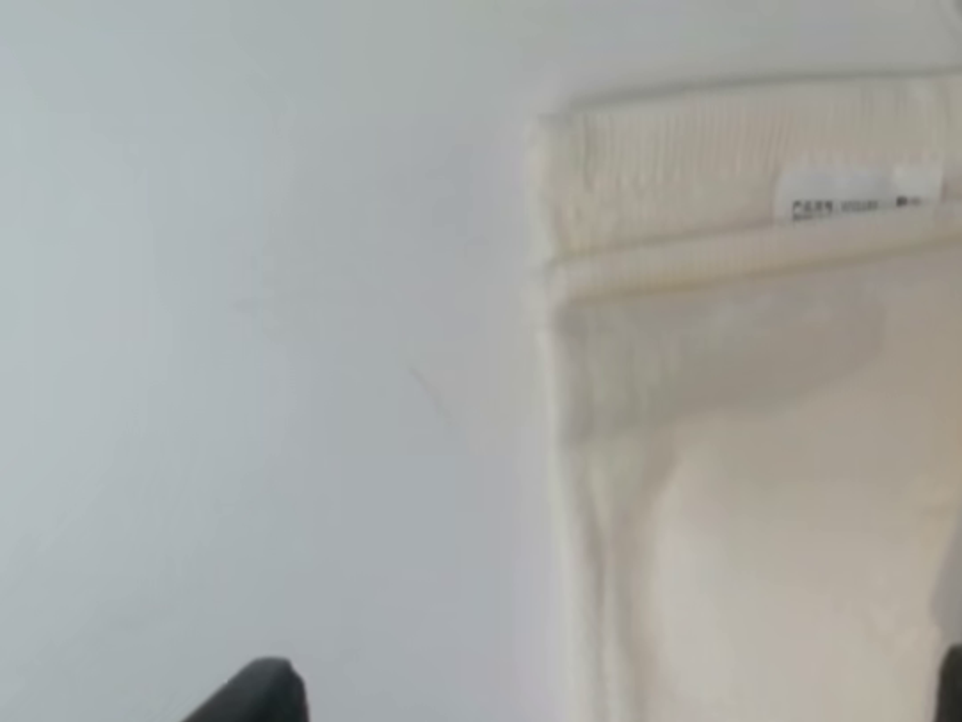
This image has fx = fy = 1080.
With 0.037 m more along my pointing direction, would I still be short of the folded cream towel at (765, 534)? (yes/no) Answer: yes
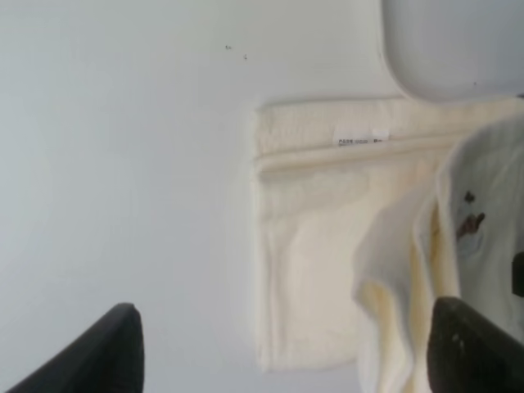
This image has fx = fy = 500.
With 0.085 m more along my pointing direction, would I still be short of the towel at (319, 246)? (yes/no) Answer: yes
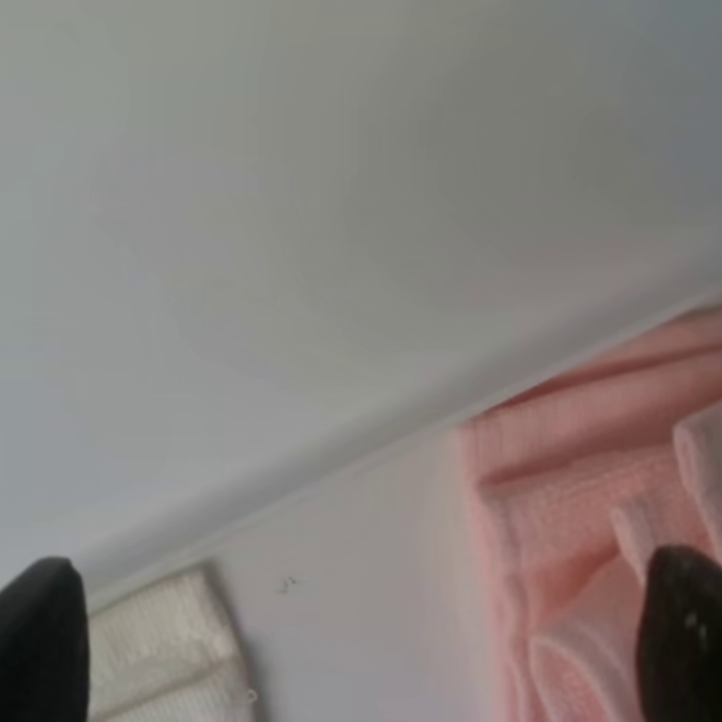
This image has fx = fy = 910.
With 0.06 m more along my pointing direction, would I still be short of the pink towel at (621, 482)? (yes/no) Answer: yes
